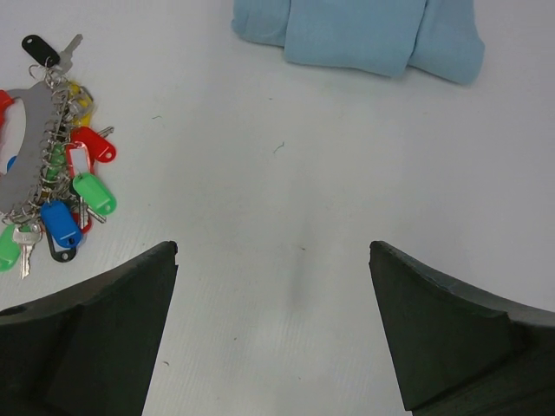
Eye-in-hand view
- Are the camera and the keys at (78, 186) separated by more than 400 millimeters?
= No.
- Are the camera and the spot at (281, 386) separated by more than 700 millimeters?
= No.
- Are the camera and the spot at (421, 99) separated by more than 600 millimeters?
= No.
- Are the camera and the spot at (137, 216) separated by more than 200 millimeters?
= Yes.
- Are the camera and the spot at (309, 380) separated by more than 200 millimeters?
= Yes.
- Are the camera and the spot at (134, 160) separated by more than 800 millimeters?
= No.
